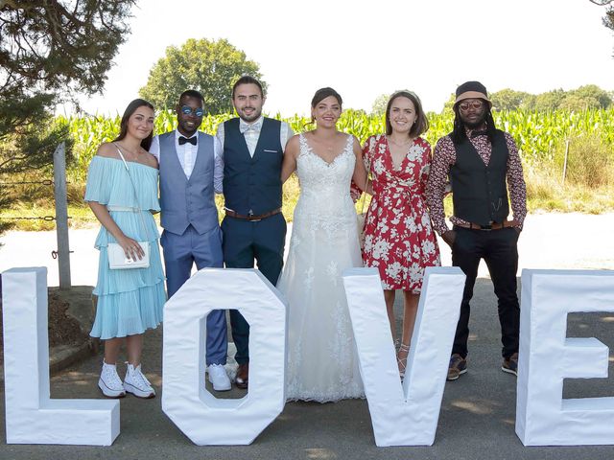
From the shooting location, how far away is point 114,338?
473 cm

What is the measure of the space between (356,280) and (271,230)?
3.62 ft

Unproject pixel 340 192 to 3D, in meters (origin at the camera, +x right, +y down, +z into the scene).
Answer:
(0.23, -0.26, 4.84)

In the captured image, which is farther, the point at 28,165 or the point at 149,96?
the point at 149,96

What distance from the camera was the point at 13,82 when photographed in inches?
237

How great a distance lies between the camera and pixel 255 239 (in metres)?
4.89

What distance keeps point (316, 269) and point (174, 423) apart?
4.59 feet

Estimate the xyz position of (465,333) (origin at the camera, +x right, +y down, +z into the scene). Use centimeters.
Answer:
(119, 78, 525)

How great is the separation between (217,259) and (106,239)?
77 centimetres

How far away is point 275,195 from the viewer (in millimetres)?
4910

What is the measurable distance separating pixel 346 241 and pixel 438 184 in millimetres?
788

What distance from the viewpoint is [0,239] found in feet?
41.1

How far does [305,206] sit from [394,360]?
1337 mm

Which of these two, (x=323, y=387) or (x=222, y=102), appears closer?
(x=323, y=387)

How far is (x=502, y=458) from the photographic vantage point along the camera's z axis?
3820 millimetres

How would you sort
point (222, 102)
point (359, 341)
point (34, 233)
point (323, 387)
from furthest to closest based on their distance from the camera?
point (222, 102) > point (34, 233) > point (323, 387) > point (359, 341)

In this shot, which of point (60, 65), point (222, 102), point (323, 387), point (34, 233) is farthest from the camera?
point (222, 102)

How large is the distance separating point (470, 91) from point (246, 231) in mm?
1881

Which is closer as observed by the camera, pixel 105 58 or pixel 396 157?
pixel 396 157

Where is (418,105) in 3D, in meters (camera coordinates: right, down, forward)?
(0.78, -0.86, 4.87)

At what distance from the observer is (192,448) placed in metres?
3.97

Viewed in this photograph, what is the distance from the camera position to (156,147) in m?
4.89

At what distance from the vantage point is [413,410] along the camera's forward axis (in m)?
4.01
